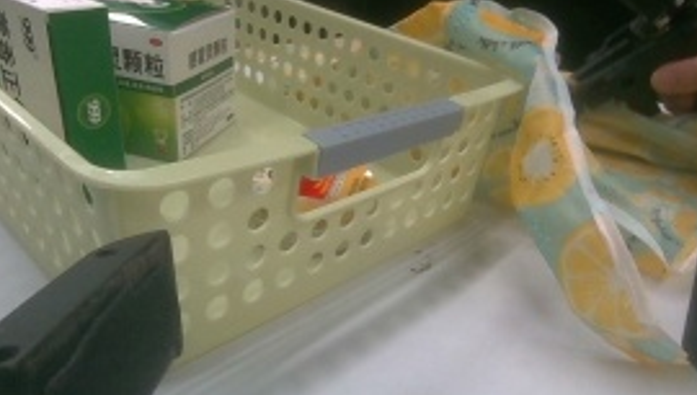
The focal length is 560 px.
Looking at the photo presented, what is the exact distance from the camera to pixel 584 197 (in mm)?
214

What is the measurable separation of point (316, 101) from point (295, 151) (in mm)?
216

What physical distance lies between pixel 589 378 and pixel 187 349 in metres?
0.155

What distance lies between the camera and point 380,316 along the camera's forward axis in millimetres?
235

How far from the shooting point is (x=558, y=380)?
0.213m

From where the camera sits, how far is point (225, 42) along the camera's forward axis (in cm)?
35.0

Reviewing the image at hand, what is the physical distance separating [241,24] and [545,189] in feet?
0.902

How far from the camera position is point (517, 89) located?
0.263 meters

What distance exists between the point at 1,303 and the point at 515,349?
7.94 inches

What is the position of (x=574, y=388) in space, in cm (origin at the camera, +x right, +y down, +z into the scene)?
(8.8, 7.4, 21.1)

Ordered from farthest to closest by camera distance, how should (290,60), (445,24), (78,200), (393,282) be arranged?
1. (290,60)
2. (445,24)
3. (393,282)
4. (78,200)

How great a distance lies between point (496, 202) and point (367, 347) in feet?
0.483

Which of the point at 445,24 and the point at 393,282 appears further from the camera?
the point at 445,24

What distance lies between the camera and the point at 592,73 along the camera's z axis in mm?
391

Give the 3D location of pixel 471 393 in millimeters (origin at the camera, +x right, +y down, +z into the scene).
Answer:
(46, 73, 203)

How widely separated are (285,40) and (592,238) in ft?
0.832

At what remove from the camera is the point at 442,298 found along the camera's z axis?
0.250 meters

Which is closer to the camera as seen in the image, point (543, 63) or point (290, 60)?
point (543, 63)

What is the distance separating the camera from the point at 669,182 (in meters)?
0.364

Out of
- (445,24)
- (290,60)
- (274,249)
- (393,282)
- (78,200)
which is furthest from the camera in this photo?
(290,60)

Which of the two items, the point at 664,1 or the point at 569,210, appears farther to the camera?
the point at 664,1

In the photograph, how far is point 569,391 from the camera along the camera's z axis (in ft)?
0.687

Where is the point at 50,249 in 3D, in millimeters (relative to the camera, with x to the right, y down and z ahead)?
(-110, 19, 212)
